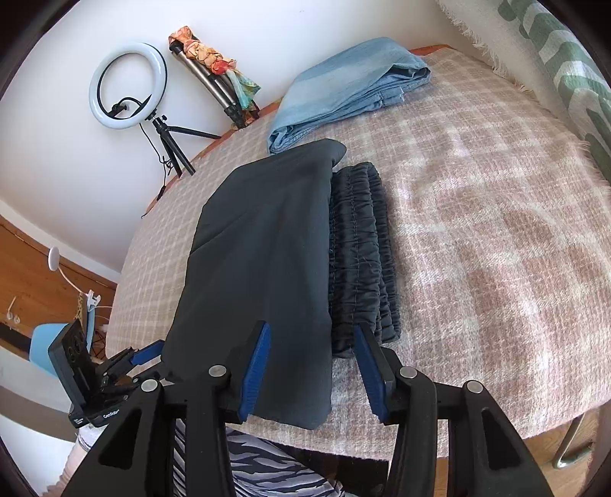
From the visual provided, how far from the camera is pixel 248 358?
81mm

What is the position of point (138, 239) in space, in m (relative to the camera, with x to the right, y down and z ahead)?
(-0.590, -0.088, 0.658)

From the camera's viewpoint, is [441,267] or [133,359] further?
[133,359]

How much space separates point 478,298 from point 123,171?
3.470ft

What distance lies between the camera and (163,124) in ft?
1.480

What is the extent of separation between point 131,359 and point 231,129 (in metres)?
0.603

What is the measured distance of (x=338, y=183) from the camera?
179 mm

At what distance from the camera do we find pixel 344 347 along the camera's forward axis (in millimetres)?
130

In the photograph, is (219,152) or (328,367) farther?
(219,152)

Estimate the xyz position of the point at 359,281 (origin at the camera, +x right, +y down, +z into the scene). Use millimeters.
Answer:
(33, 11, 150)

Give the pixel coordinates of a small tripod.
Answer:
[128,86]

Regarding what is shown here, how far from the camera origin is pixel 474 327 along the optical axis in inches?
4.82

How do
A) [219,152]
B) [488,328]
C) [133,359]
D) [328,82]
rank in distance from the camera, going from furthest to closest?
1. [219,152]
2. [328,82]
3. [133,359]
4. [488,328]

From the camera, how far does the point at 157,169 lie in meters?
0.672

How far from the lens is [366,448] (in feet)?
0.416

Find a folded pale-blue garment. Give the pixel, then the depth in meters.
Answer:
[344,88], 0.265 meters

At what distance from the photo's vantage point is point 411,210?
0.179 meters

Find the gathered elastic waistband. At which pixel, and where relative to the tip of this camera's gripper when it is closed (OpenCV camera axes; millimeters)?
[363, 260], offset (36, -40, 24)

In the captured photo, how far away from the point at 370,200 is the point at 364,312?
0.271 ft

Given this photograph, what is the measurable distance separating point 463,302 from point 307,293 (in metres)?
0.106
